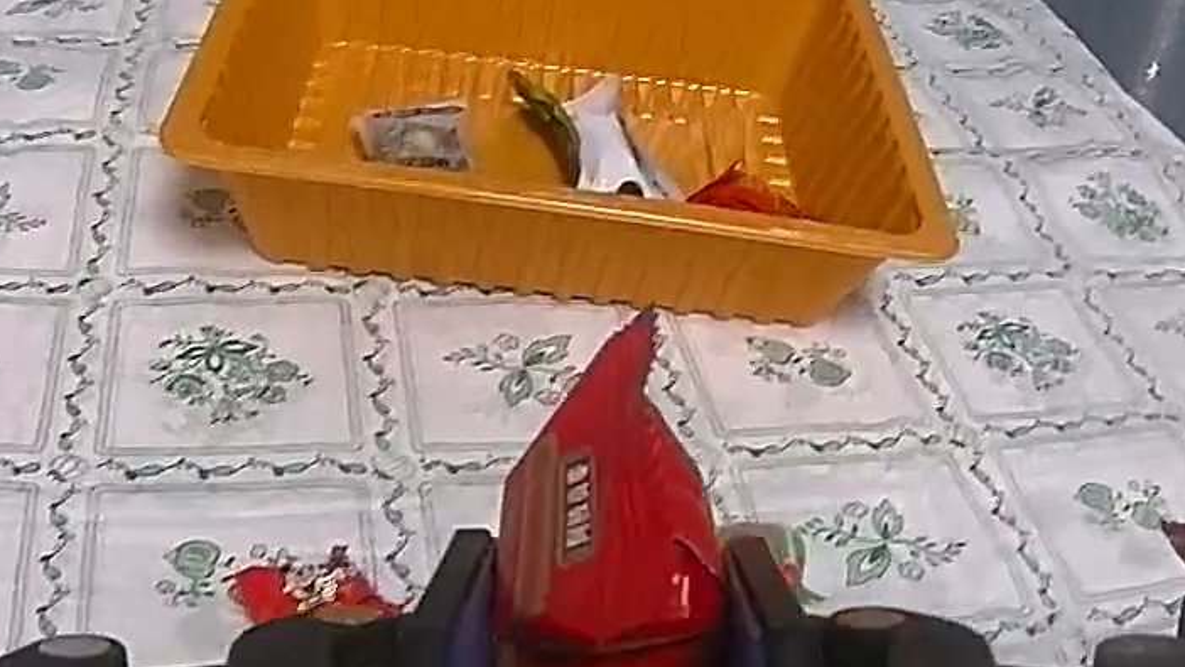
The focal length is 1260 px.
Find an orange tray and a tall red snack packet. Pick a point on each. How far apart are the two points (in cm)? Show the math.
Orange tray: pixel (353, 5), depth ≈ 56.5 cm
Tall red snack packet: pixel (606, 524), depth ≈ 13.5 cm
Offset in the image plane ≈ 18.6 cm
Depth offset = 56.5 - 13.5 = 43.0 cm
Distance = √(offset in the image plane² + depth offset²) = √(18.6² + 43.0²) = 46.9 cm
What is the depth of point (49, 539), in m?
0.335
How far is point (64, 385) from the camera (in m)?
0.383
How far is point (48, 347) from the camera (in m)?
0.395
